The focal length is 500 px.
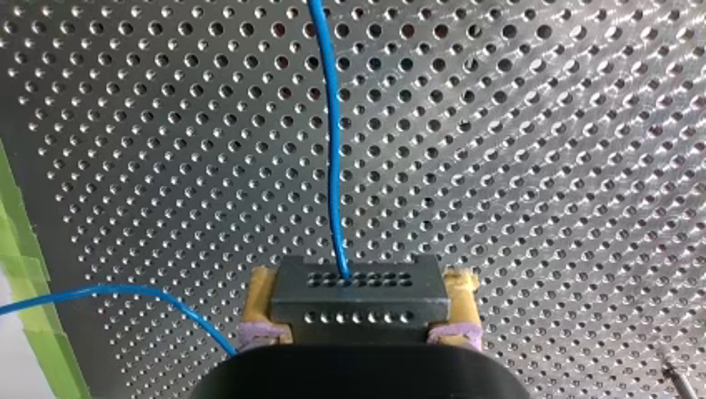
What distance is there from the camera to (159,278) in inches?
17.19

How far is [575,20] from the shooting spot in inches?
11.57

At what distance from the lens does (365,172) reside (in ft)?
1.18

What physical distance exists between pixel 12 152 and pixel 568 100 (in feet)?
1.32

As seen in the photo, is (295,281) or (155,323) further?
(155,323)

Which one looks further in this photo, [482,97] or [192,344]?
[192,344]

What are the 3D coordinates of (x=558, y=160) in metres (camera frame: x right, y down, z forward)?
(0.138, -0.036, 0.341)

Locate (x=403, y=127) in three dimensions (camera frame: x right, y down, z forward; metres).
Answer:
(0.033, -0.059, 0.343)

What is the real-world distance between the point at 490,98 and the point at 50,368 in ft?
1.66

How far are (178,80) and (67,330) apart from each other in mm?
295

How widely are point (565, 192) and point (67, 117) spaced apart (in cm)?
36.1

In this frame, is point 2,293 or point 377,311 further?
point 2,293

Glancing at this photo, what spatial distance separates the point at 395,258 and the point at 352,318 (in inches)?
11.38

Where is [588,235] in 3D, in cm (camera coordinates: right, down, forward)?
(17.2, 1.6, 37.0)

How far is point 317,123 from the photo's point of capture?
0.35 m

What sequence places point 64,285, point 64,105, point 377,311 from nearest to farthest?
1. point 377,311
2. point 64,105
3. point 64,285

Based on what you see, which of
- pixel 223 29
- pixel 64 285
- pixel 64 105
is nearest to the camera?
pixel 223 29

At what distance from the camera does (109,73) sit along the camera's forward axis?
342mm

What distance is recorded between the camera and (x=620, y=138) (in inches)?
12.94

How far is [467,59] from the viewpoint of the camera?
0.31 meters

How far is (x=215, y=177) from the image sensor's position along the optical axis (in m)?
0.38

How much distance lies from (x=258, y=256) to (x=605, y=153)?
268 millimetres

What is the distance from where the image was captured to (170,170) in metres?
0.38
